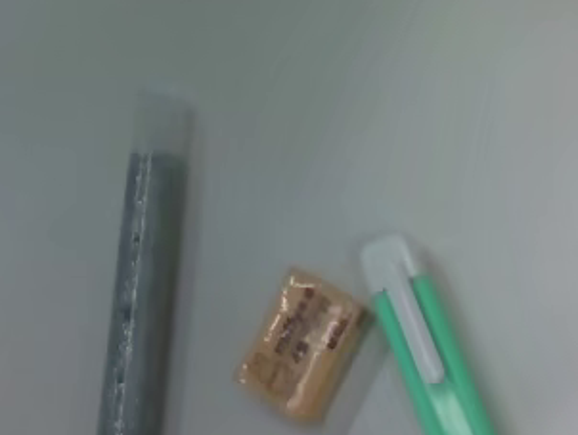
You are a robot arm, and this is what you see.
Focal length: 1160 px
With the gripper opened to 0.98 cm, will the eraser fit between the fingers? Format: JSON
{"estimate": false}

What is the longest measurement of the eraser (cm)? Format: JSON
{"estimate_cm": 3.3}

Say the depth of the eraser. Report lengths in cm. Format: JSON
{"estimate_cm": 28.7}

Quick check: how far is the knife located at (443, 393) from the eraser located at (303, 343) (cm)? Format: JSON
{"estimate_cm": 3.6}

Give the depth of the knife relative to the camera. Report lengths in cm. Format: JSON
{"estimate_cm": 27.3}

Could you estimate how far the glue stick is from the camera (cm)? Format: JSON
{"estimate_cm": 30.4}

